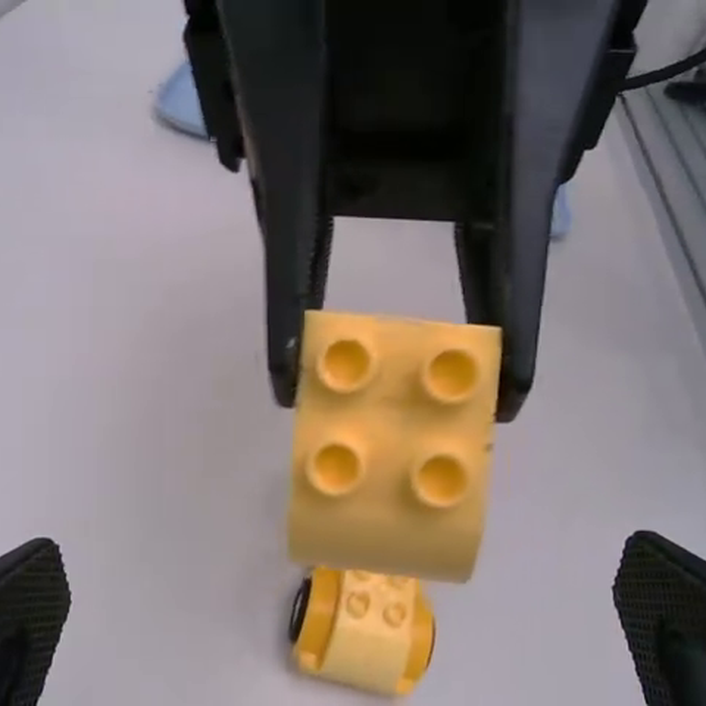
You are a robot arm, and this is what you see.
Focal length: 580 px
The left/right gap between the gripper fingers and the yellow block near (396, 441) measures 0.3 in to the right.
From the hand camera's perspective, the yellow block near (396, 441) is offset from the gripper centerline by 0.8 in up.
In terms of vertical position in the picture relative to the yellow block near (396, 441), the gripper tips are further down.
